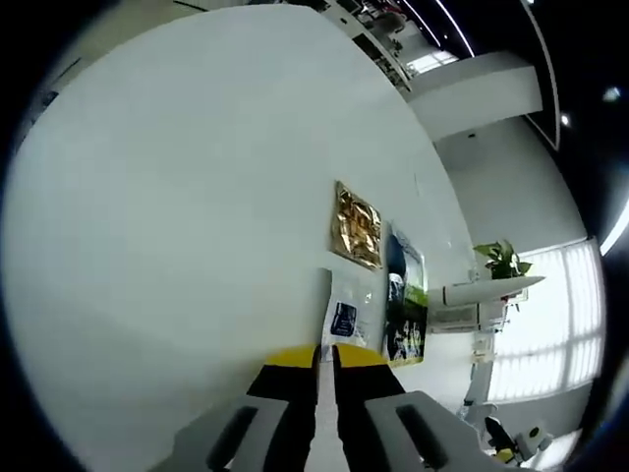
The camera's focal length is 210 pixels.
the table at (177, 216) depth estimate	8.3 cm
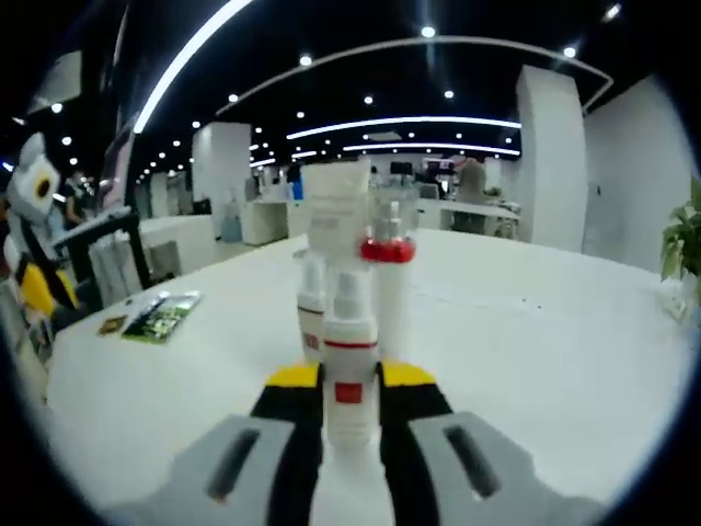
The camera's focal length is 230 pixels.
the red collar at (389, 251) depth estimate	15.0 cm
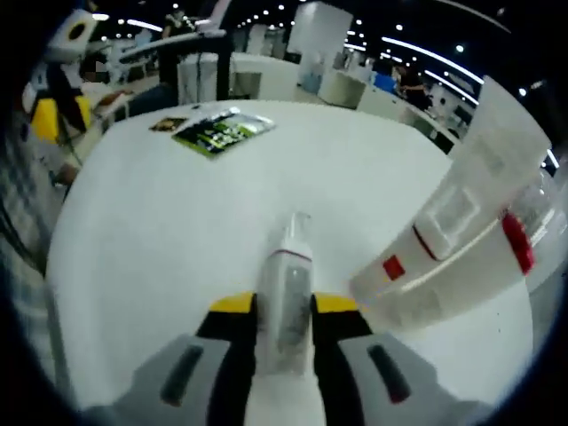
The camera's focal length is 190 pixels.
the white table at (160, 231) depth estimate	14.0 cm
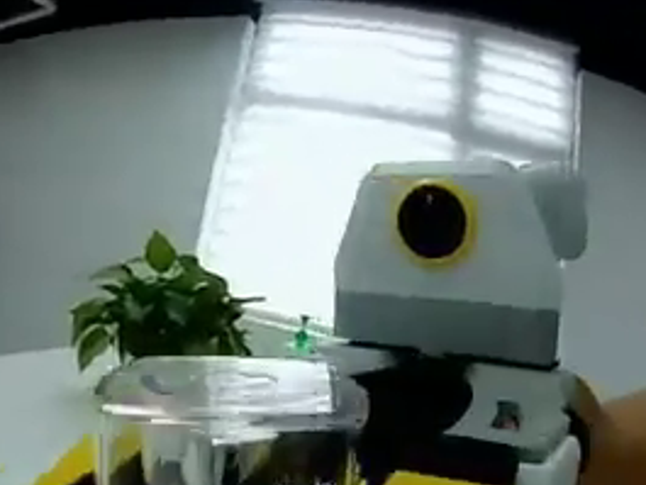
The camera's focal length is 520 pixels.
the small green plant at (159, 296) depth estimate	93.2 cm
